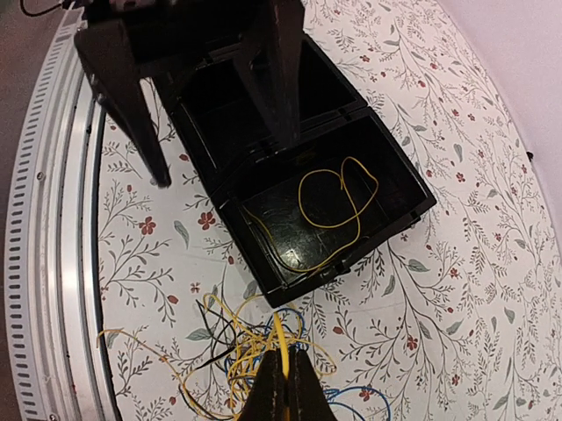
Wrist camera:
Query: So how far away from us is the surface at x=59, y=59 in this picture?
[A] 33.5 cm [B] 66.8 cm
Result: A
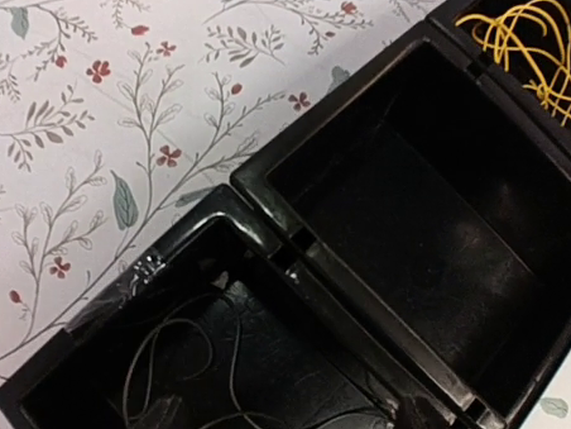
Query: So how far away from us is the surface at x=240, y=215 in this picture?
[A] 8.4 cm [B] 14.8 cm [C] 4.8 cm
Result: B
